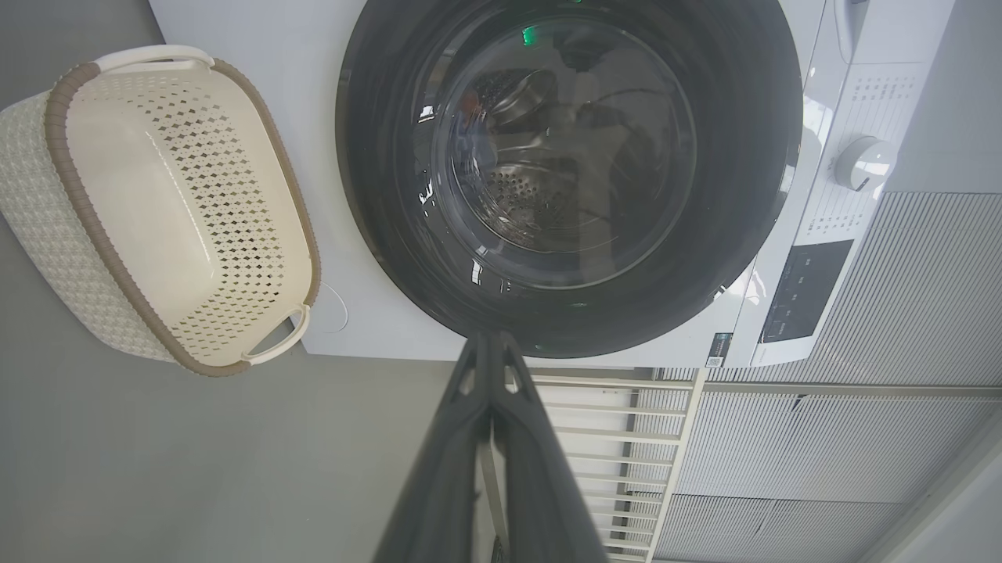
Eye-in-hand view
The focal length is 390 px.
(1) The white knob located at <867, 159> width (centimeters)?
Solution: about 4.7 cm
